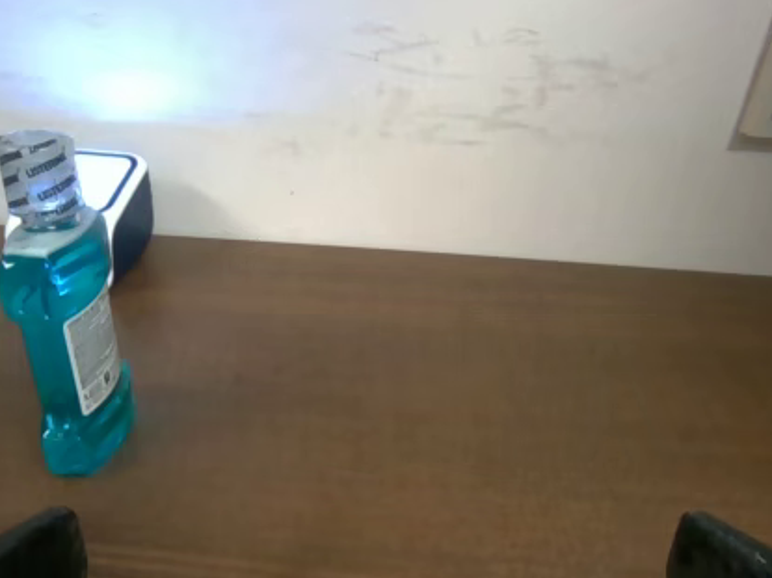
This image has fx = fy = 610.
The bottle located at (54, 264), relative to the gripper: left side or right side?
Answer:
left
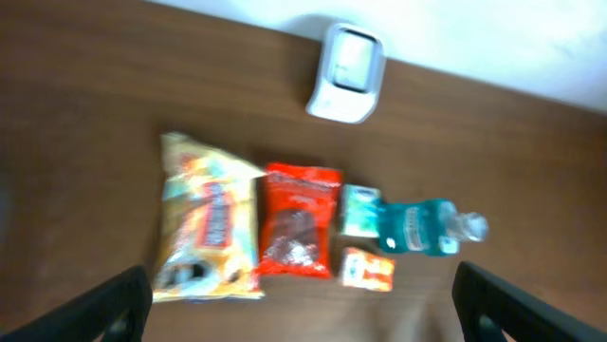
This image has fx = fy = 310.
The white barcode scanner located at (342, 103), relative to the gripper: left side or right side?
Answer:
right
